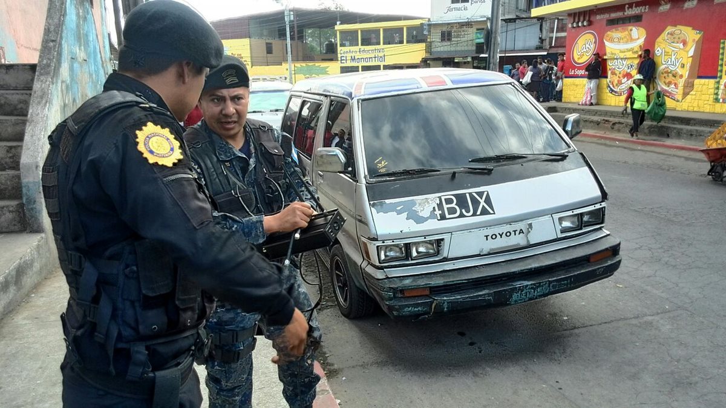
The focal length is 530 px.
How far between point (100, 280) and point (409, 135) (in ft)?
9.36

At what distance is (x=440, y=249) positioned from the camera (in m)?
3.45

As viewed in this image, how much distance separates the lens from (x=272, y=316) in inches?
60.9

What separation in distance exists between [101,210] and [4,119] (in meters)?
5.09

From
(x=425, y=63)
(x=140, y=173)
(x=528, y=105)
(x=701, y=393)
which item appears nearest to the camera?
(x=140, y=173)

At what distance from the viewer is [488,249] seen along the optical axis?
11.5 ft

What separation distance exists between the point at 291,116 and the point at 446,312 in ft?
10.9

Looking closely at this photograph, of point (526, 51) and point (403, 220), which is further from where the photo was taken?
point (526, 51)

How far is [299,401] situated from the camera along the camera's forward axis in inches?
105

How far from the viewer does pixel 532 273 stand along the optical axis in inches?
139

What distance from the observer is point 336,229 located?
87.0 inches

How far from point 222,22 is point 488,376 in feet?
204

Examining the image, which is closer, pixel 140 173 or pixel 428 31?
pixel 140 173

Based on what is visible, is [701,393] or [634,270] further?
[634,270]

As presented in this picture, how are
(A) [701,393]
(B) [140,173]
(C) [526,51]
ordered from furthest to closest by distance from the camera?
1. (C) [526,51]
2. (A) [701,393]
3. (B) [140,173]

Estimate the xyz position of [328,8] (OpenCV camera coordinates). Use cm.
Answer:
(-417, -2387, 6412)

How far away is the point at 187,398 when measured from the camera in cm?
168

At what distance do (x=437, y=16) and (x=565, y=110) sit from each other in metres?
31.5

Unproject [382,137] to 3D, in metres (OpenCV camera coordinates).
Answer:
(0.14, -0.51, 4.00)

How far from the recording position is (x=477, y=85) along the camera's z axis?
4375 millimetres

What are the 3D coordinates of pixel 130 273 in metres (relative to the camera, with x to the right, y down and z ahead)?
(-0.64, 0.19, 1.46)

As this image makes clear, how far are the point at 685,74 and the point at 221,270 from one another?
16.4 m

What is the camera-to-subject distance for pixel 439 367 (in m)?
3.55
